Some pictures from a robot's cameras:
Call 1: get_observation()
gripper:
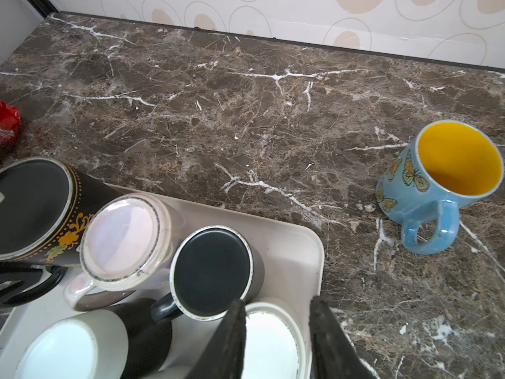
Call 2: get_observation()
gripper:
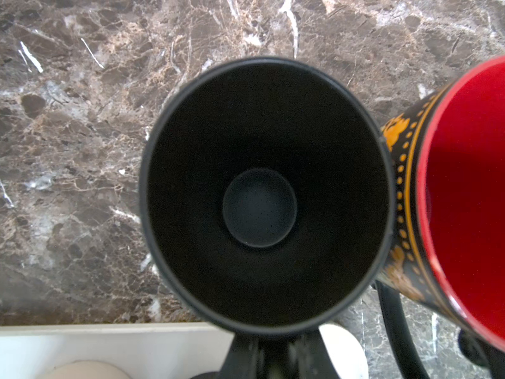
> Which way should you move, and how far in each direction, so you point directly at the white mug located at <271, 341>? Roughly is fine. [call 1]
0.00 meters to the left / 0.11 meters down
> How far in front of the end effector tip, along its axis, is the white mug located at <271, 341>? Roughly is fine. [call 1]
0.05 meters
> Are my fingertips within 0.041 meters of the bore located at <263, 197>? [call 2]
Nope
